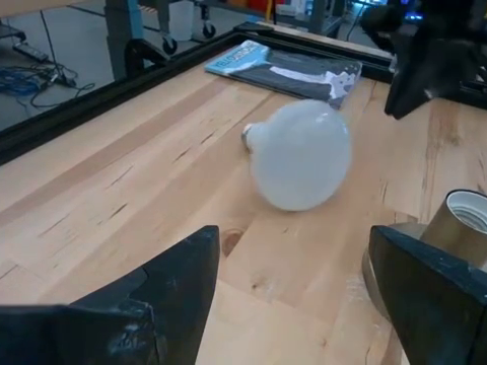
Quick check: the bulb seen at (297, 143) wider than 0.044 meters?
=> Yes
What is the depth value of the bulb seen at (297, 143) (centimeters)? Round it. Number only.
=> 26
